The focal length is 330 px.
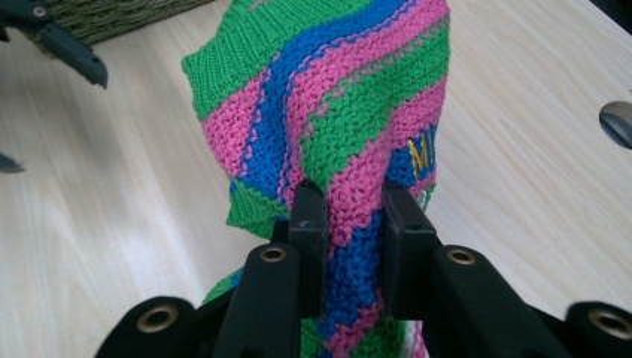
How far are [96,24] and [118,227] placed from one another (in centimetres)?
18.4

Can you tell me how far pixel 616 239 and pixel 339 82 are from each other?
0.915ft

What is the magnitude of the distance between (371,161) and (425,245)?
0.085 feet

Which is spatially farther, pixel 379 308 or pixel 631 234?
pixel 631 234

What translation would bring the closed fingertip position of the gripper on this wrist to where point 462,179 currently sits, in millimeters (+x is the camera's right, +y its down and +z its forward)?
(109, -6, 145)

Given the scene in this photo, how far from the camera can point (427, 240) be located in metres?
0.072

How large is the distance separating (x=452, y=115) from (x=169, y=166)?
0.240 m

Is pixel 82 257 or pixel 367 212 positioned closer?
pixel 367 212

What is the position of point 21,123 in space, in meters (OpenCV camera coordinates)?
(-0.247, -0.047, 0.270)

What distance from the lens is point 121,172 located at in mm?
256

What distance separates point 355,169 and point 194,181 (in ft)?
0.654

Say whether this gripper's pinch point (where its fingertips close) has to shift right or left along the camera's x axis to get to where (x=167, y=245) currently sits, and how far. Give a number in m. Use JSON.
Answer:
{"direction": "left", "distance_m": 0.117}

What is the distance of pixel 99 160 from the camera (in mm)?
260

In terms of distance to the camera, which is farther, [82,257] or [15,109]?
[15,109]

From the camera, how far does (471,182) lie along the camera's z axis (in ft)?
0.842

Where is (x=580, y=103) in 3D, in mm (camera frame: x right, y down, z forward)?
(236, -67, 287)

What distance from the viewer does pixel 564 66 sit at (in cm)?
30.1

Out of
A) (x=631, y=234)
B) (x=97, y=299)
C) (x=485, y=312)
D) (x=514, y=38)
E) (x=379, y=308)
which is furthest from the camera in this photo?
(x=514, y=38)

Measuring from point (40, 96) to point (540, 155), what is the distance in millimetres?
429

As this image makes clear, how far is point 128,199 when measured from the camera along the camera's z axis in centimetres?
24.8

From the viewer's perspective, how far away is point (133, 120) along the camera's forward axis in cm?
27.4

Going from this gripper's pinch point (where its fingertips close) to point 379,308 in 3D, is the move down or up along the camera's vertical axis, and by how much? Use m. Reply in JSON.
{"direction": "down", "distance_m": 0.027}

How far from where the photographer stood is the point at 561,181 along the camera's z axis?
0.849ft

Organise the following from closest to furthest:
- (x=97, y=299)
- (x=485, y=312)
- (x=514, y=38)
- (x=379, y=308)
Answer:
(x=485, y=312) → (x=379, y=308) → (x=97, y=299) → (x=514, y=38)

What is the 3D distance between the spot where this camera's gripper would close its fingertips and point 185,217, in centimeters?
17.1

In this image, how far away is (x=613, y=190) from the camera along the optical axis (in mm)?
257

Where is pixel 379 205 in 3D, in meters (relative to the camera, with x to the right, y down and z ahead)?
(0.017, 0.007, 0.086)
